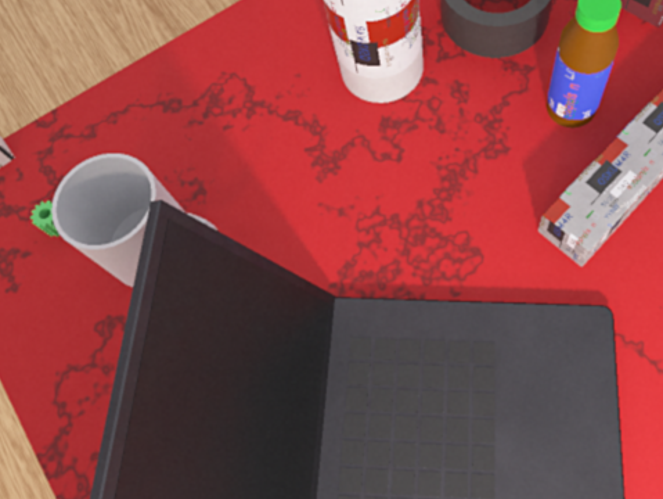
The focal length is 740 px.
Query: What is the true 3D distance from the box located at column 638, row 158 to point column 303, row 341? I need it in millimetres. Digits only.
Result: 299
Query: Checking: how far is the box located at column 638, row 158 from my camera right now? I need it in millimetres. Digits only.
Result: 570
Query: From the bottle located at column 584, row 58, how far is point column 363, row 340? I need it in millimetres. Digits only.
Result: 273
